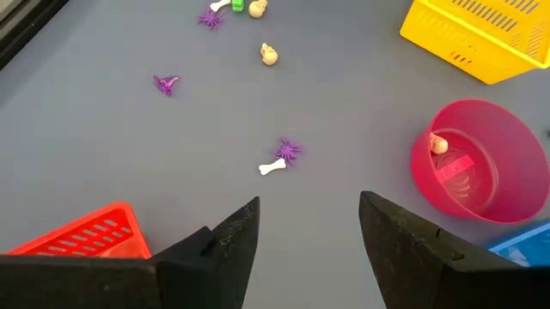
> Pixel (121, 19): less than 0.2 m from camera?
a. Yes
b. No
b.
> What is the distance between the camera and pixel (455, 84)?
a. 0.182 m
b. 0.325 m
b.
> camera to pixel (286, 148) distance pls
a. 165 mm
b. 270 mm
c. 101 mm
b.
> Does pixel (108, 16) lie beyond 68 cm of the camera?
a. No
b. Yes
a.
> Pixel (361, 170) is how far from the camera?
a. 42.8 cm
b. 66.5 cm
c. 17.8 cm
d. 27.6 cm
d.
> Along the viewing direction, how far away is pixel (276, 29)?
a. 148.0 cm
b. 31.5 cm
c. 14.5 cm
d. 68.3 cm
b.
